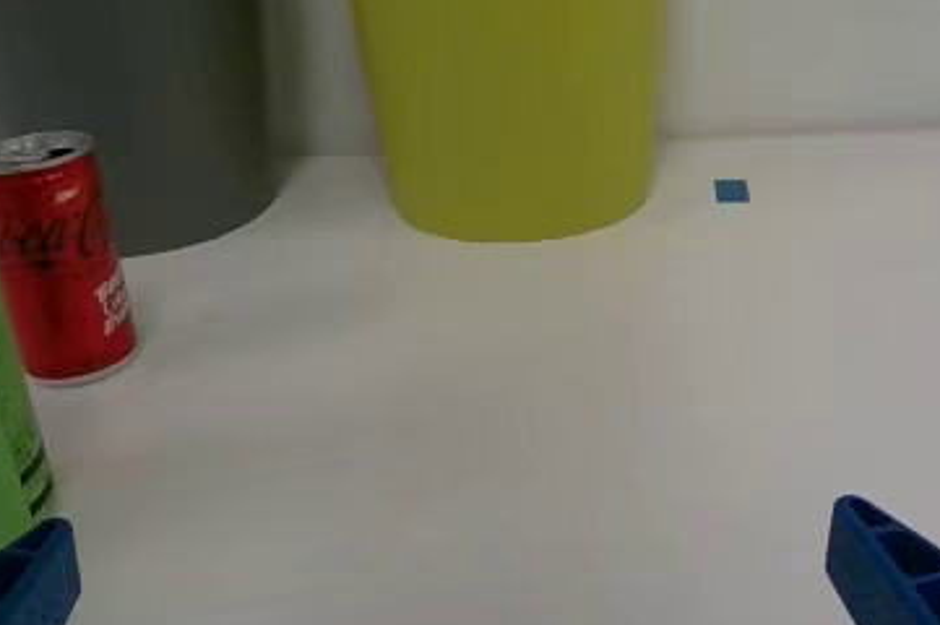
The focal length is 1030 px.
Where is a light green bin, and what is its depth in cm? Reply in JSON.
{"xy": [509, 1], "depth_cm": 51.0}
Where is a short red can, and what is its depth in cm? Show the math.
Pixel: (55, 259)
Opposite edges: (26, 135), (83, 381)
Apparent span = sqrt((83 - 26)**2 + (381 - 135)**2) = 253 px
Real span ~ 11.3 cm
Depth = focal length * real span / apparent span = 1030 * 11.3 / 253 = 46.0 cm
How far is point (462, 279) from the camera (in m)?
0.533
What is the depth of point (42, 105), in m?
0.558
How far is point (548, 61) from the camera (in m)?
0.527
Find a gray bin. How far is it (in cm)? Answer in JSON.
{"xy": [102, 27], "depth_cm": 53.7}
